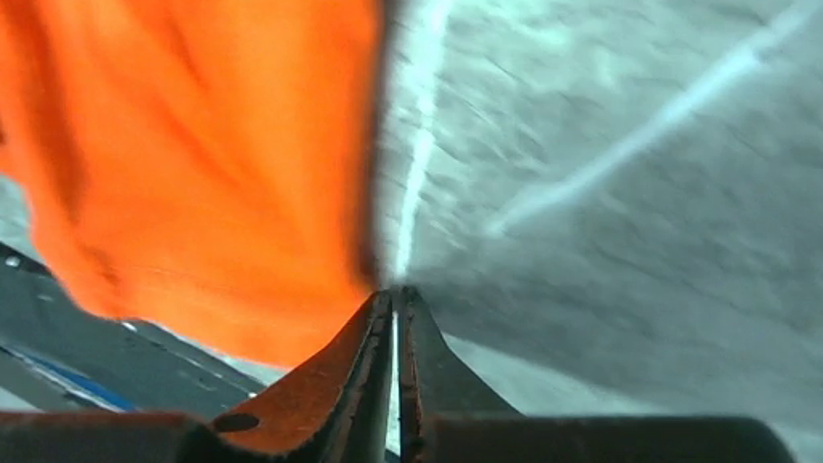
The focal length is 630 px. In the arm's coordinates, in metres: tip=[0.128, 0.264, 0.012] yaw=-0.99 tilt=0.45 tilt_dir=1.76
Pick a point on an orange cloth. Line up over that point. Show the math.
Orange cloth: pixel (135, 28)
Where the gripper would land: (399, 301)
Error right in the picture ≈ -0.053 m
Error up in the picture ≈ 0.061 m
Picture right, in the arm's axes = (cos(yaw), sin(yaw)) = (cos(-0.99), sin(-0.99)) = (0.549, -0.836)
Picture up, in the arm's axes = (-sin(yaw), cos(yaw)) = (0.836, 0.549)
Move = error right · picture right + error up · picture up = -0.053 · (0.549, -0.836) + 0.061 · (0.836, 0.549) = (0.022, 0.078) m
Target = tip + move = (0.128, 0.264) + (0.022, 0.078) = (0.150, 0.342) m
Distance to move = √(0.022² + 0.078²) = 0.081 m
Lined up to begin with (within 0.02 m)? 0.081 ≥ 0.02, so no
